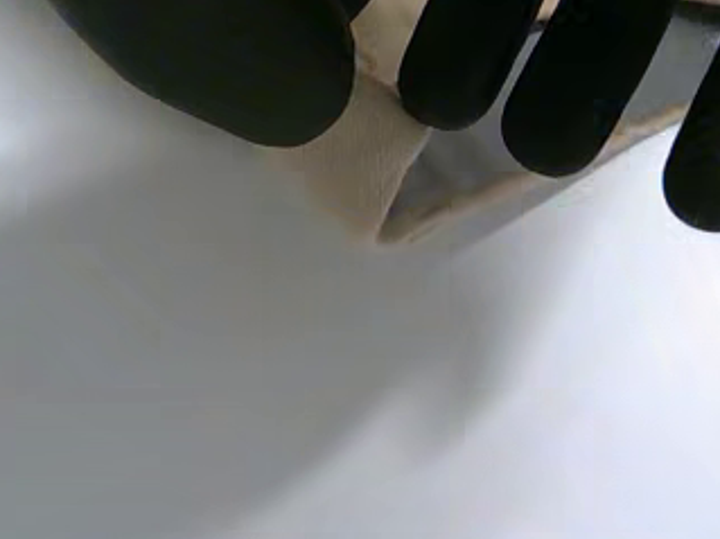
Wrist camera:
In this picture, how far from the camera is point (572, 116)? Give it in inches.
4.8

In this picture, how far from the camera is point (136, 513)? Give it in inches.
6.2

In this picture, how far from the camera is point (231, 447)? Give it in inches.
6.7

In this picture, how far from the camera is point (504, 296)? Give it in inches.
8.6

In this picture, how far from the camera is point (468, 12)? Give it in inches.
5.0

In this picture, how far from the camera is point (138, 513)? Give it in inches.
6.2

